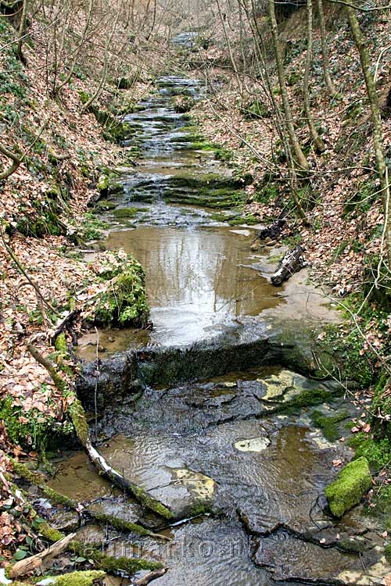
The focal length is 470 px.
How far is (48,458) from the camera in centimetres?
515

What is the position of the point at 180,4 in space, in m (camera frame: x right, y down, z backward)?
(-0.89, -16.81, -27.34)

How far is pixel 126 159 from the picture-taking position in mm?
16469

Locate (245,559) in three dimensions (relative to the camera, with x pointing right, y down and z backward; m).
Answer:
(0.44, 2.37, -4.18)

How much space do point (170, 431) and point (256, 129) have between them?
13108 mm

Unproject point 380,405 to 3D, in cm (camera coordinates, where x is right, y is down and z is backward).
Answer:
(211, 128, -537)

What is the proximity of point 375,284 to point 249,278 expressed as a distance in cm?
416

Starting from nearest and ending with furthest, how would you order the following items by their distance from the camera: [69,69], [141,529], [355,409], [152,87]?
[141,529], [355,409], [69,69], [152,87]

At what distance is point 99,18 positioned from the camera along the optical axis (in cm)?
1811

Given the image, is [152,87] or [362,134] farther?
[152,87]

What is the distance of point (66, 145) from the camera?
1322cm

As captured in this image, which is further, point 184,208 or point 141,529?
point 184,208

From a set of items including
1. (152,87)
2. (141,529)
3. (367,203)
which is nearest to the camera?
(141,529)

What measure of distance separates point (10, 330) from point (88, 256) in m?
3.39

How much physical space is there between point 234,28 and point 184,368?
82.6 feet

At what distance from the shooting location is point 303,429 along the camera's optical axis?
5.80 meters

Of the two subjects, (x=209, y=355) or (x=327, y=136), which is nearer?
(x=209, y=355)

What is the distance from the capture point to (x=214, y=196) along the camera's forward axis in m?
13.8

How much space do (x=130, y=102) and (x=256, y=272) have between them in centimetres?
1569

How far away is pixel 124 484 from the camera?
187 inches

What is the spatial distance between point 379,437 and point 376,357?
1.12 metres

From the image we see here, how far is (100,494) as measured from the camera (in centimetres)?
473

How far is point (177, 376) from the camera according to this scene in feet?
21.8
